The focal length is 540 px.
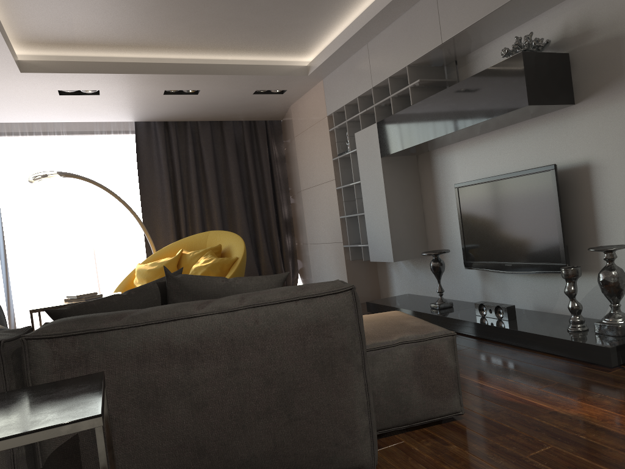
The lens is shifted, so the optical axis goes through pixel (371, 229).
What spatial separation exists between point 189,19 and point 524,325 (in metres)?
3.49

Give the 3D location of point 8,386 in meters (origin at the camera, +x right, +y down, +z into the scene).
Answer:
(-1.07, 0.46, 1.58)

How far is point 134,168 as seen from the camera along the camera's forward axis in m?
7.21

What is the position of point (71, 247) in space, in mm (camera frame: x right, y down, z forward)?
(-3800, 226, 6791)

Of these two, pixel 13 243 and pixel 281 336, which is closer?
pixel 281 336

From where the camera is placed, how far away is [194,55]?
5.20m

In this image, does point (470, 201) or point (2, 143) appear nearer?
point (470, 201)

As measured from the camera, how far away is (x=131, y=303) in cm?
197

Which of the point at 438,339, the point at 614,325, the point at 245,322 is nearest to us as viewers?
the point at 245,322

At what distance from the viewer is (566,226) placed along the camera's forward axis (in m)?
3.51

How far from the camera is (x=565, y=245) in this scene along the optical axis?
3.36m

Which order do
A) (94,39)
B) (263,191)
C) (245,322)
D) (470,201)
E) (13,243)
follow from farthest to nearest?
(263,191) → (13,243) → (94,39) → (470,201) → (245,322)

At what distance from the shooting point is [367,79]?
16.2 ft

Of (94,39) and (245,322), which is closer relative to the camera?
(245,322)

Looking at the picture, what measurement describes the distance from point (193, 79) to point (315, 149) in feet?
5.20

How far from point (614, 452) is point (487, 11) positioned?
104 inches

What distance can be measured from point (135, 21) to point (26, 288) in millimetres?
4016

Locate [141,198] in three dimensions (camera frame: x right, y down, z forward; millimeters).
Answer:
(-2944, -396, 6865)

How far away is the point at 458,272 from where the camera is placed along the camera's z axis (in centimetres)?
468

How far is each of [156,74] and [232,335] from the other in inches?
161

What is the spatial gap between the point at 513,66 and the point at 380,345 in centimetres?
197

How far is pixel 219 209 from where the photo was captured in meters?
7.37

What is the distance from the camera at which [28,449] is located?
1.62 m
